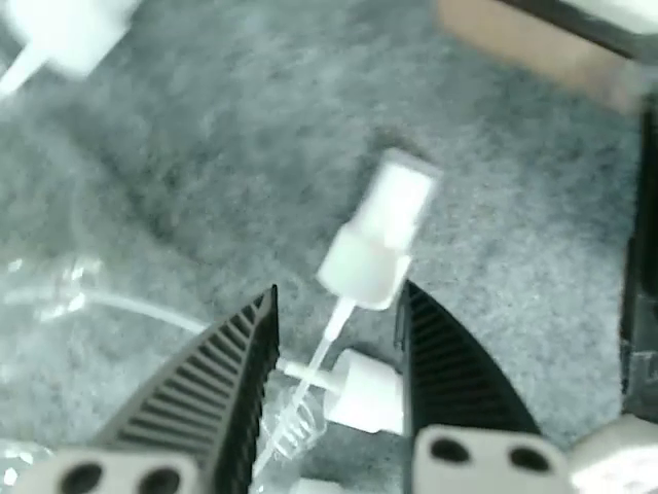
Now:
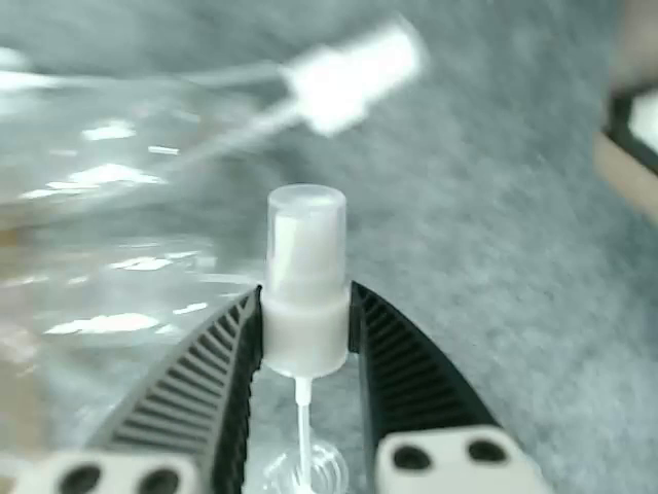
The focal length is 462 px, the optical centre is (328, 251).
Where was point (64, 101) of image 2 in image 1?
out of view
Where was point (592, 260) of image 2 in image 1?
[465, 142]
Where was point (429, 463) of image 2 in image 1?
on the gripper
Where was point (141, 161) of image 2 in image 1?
out of view
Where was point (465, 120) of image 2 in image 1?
[257, 2]
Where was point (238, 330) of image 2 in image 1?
on the gripper
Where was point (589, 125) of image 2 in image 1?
out of view
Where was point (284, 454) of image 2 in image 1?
hidden
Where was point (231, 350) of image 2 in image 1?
on the gripper
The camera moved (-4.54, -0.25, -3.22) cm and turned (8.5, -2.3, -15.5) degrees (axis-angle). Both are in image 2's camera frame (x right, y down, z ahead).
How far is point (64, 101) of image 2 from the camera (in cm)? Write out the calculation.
In image 1: out of view, so can't triangulate
Depth by eye ≈ 18.7 cm
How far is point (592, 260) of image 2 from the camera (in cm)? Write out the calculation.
In image 1: (465, 142)
Lens distortion: small
With the camera's turn undone = (465, 142) rotated by (-8.5, 2.3, 15.5) degrees = (498, 253)
Parallax in x = 498 − 592 = -94 px
Pixels from centre = 498 − 328 = 170 px
Depth = (focal length × move right − pixels from centre × move ahead) / parallax = (462 × (-4.54) − 170 × (-3.22)) / (-94) = (-2097.48 − (-547.4)) / (-94) = -1550.08 / (-94) = 16.5 cm
